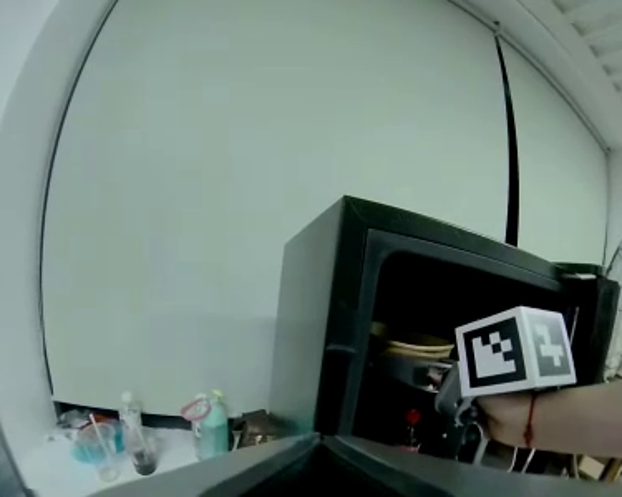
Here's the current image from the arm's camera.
(1) Estimate the distance between the camera and pixel (470, 453). Reply in plain English.
Solution: Approximately 15.9 cm.
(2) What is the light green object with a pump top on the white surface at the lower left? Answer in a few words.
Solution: A pump bottle
(3) From where the camera stands, is the fridge at pixel (325, 323) or pixel (226, 95) closer? Reply in plain English.
Solution: Should be the fridge at pixel (325, 323).
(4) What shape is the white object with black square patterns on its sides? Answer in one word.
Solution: Cube
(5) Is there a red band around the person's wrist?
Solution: Yes, the person is wearing a red band on the wrist.
